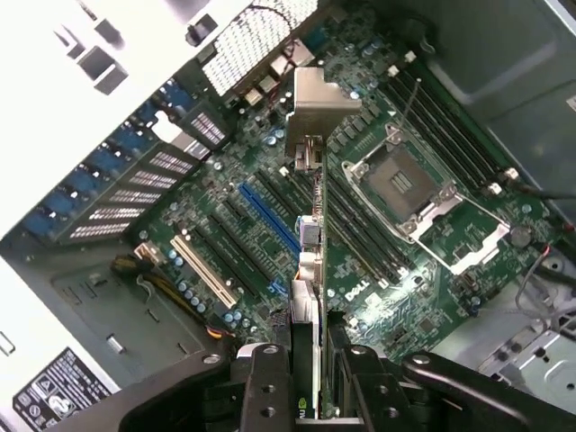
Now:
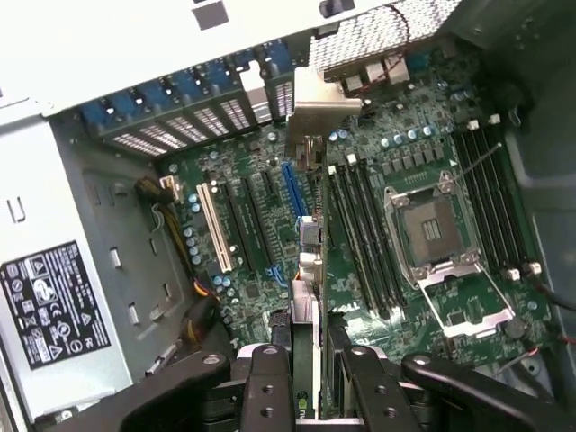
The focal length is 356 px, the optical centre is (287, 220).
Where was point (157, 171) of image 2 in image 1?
[130, 244]
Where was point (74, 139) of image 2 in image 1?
[29, 255]
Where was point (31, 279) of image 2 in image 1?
[45, 399]
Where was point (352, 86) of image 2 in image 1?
[268, 87]
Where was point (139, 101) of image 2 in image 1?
[73, 194]
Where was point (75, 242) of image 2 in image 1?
[68, 348]
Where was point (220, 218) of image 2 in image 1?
[206, 260]
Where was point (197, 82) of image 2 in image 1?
[117, 154]
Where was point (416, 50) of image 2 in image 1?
[309, 28]
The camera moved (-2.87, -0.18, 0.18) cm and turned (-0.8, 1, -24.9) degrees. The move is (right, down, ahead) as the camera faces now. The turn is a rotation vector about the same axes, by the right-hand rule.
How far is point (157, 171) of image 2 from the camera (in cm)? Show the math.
Match in image 1: (130, 244)
Lens distortion: small
With the camera's turn undone = (130, 244) rotated by (0.8, -1, 24.9) degrees = (128, 169)
Parallax in x = 128 − 157 = -29 px
Pixels from centre = 128 − 287 = -159 px
Depth = (focal length × move right − pixels from centre × move ahead) ÷ parallax = (356 × (-2.87) − (-159) × 0.18) ÷ (-29) = (-1021.72 − (-28.62)) ÷ (-29) = -993.1 ÷ (-29) = 34.2 cm
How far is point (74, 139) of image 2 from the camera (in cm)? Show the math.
Match in image 1: (29, 255)
Lens distortion: small
With the camera's turn undone = (29, 255) rotated by (0.8, -1, 24.9) degrees = (30, 136)
Parallax in x = 30 − 74 = -44 px
Pixels from centre = 30 − 287 = -257 px
Depth = (focal length × move right − pixels from centre × move ahead) ÷ parallax = (356 × (-2.87) − (-257) × 0.18) ÷ (-44) = (-1021.72 − (-46.26)) ÷ (-44) = -975.46 ÷ (-44) = 22.2 cm
